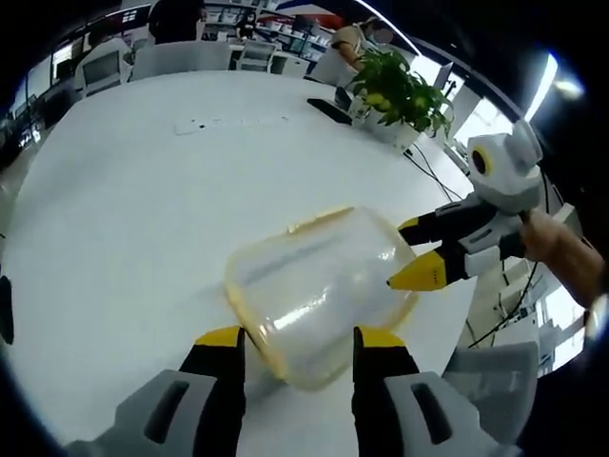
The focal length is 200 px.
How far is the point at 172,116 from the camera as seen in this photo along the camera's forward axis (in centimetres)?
30.3

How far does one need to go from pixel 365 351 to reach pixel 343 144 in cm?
46.9

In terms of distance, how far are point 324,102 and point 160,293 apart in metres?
0.740

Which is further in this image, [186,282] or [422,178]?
[422,178]

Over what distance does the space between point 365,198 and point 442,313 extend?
249mm

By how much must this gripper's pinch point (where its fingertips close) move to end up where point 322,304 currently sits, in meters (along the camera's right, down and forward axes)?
(0.022, 0.015, 0.059)

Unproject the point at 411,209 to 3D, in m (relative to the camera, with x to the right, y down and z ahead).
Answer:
(0.243, -0.057, 0.396)

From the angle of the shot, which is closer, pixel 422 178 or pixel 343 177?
pixel 343 177

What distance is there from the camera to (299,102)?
55.2cm

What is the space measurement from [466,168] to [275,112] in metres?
3.271

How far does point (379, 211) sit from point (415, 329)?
208 millimetres

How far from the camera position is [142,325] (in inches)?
4.92

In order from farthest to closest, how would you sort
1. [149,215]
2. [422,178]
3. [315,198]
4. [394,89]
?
[422,178] → [394,89] → [315,198] → [149,215]

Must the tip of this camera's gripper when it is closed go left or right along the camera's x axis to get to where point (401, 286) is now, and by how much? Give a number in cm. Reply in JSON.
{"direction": "right", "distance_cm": 8.1}

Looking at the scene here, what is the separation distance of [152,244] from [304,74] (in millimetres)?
3481

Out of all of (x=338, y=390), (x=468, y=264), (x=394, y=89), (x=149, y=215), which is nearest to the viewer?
(x=468, y=264)

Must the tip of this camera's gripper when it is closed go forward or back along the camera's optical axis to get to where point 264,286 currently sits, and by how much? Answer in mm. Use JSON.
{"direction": "forward", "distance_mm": 56}

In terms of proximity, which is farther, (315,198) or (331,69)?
(331,69)

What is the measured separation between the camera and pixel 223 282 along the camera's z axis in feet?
0.592

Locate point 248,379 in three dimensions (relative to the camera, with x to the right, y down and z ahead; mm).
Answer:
(-46, 125, 138)

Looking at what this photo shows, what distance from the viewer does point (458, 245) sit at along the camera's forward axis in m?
0.122

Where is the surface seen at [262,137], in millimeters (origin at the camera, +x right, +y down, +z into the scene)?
(-75, -186, 345)

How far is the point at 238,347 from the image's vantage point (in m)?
0.084

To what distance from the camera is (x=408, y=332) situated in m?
0.220

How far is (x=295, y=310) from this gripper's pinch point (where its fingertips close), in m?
0.052

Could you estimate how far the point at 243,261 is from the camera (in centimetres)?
19.0

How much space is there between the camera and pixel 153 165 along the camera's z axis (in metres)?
0.223
